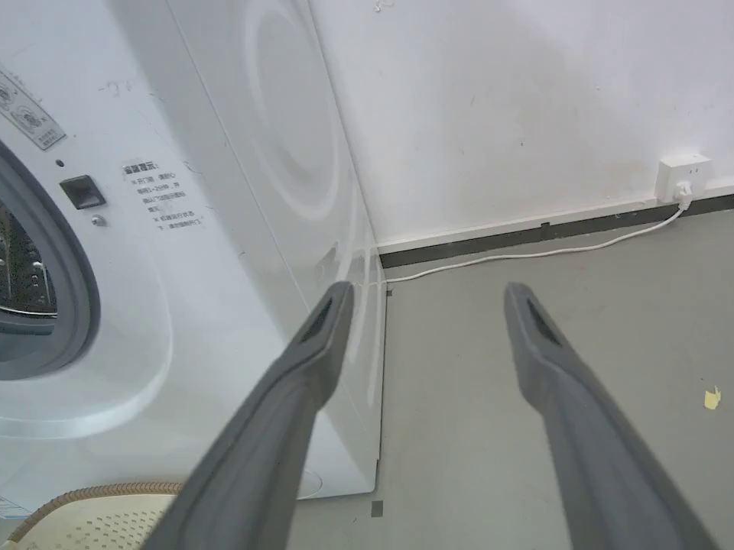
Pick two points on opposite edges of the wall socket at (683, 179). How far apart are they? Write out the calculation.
Actual span ≈ 11.4 cm
Edges: (656, 179), (709, 179)
Apparent span = 709 − 656 = 53 px
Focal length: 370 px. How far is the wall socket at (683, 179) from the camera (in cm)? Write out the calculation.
Distance from the camera = focal length × actual span / apparent span = 370 × 11.4 / 53 = 79.6 cm
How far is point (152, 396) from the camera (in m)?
0.35
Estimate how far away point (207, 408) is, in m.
0.37
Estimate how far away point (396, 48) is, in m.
0.66
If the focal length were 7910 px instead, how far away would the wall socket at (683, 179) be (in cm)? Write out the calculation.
Distance from the camera = focal length × actual span / apparent span = 7910 × 11.4 / 53 = 1701.4 cm
